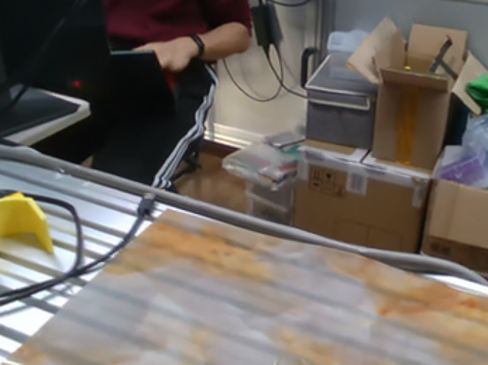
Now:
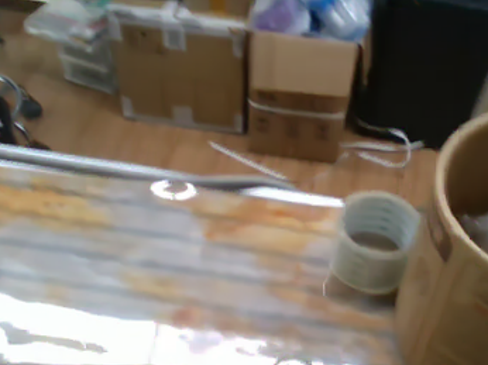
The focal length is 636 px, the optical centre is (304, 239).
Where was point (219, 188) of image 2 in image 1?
[399, 267]
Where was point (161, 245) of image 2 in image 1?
[326, 312]
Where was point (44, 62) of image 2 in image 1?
[231, 199]
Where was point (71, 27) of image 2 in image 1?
[263, 167]
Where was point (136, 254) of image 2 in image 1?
[295, 315]
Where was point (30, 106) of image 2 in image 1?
hidden
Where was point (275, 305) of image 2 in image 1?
out of view
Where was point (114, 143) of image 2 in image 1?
hidden
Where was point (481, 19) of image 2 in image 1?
out of view
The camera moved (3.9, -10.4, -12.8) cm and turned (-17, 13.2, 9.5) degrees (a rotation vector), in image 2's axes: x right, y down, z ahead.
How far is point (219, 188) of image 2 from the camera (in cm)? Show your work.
Match in image 1: (399, 267)
Lens distortion: small
Without the rotation = (399, 267) rotated by (17, -13.2, -9.5) degrees = (239, 71)
Parallax in y = 71 − 188 = -117 px
Pixels from centre = 71 − 239 = -168 px
Depth = (focal length × move down − pixels from centre × move ahead) / parallax = (636 × (-10.4) − (-168) × (-12.8)) / (-117) = (-6614.4 − 2150.4) / (-117) = -8764.8 / (-117) = 74.9 cm
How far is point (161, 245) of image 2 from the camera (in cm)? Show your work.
Match in image 1: (326, 312)
Lens distortion: small
Without the rotation = (326, 312) rotated by (17, -13.2, -9.5) degrees = (173, 129)
Parallax in y = 129 − 245 = -116 px
Pixels from centre = 129 − 239 = -110 px
Depth = (focal length × move down − pixels from centre × move ahead) / parallax = (636 × (-10.4) − (-110) × (-12.8)) / (-116) = (-6614.4 − 1408) / (-116) = -8022.4 / (-116) = 69.2 cm
